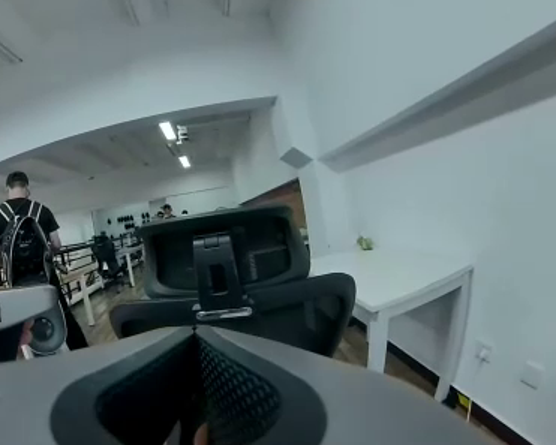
**What depth would a depth sensor at the camera report for the chair located at (236, 277)?**
1.1 ft

**how much deeper in the frame is the spot at pixel (315, 176) than the desk located at (400, 280)**
3.4 ft

**For this image, determine the depth of the spot at pixel (107, 255).**
11.7 ft

**What is the distance between the chair located at (236, 277) and the spot at pixel (294, 283), measured point to point?**
0.4 ft

**Does the camera see the spot at pixel (42, 141) at a greater distance than the spot at pixel (225, 15)? Write 1 for yes and 0 for no.**
0

**Relative to the camera, is the spot at pixel (294, 283) nearer than the spot at pixel (60, 24)? Write 1 for yes and 0 for no.**
1

